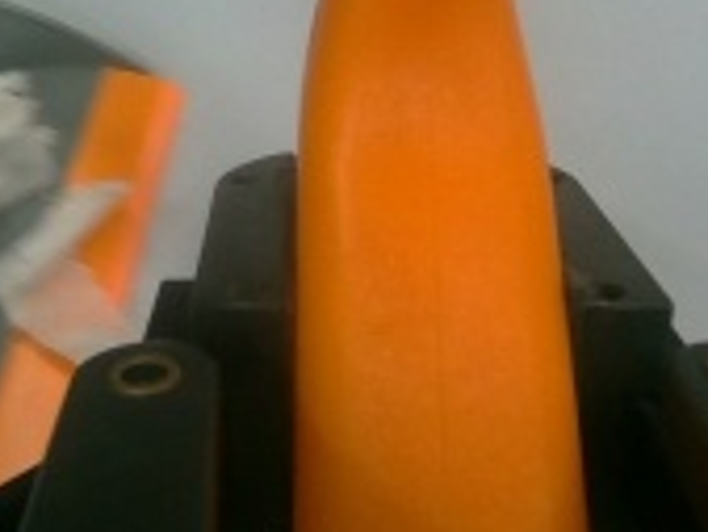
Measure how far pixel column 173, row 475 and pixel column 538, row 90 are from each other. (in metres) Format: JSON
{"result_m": 0.14}
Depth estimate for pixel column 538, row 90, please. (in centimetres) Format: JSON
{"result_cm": 18}
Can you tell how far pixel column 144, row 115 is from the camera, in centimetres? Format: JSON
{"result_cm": 19}
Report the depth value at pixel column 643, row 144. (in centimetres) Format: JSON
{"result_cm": 18}
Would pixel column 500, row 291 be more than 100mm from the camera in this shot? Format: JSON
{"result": false}
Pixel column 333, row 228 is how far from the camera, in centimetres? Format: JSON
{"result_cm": 8}
